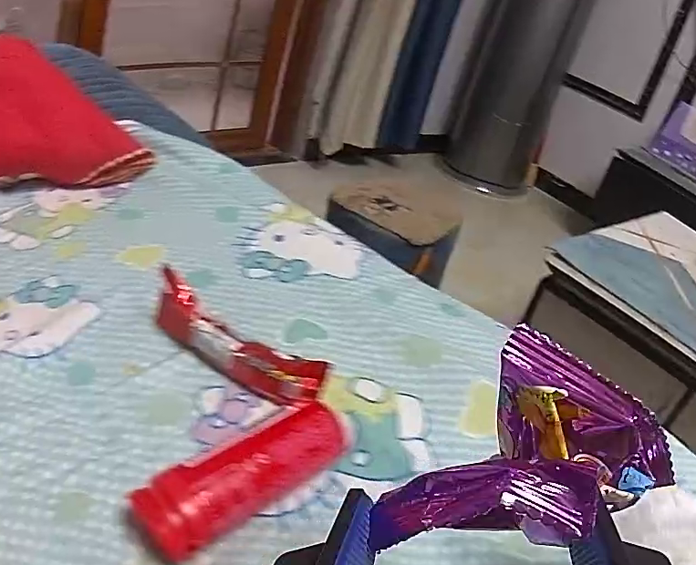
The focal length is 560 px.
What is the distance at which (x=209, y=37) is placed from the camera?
184.7 cm

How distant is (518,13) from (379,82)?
0.669 m

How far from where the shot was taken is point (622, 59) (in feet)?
6.907

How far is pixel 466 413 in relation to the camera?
11.46 inches

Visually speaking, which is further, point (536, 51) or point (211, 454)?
point (536, 51)

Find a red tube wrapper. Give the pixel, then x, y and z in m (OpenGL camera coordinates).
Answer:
(239, 491), at (-0.044, -0.078, -0.202)

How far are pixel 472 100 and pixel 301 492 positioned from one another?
2318mm

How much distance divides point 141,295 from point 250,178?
0.196 m

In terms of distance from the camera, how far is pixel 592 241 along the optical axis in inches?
38.10

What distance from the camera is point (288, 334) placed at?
0.321 meters

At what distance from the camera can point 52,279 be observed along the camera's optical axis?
12.69 inches

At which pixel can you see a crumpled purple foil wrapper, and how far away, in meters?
(558, 450), 0.115 meters

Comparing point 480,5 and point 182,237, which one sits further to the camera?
point 480,5

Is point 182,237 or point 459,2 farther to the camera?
point 459,2

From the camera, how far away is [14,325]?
0.280m

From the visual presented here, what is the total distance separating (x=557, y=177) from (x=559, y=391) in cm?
259.9

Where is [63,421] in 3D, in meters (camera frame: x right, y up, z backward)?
(-0.136, -0.057, -0.233)

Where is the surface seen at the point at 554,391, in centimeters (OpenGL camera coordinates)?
(4.5, -2.3, -11.5)

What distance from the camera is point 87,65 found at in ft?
3.572

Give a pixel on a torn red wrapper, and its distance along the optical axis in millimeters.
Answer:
(230, 345), 278 millimeters
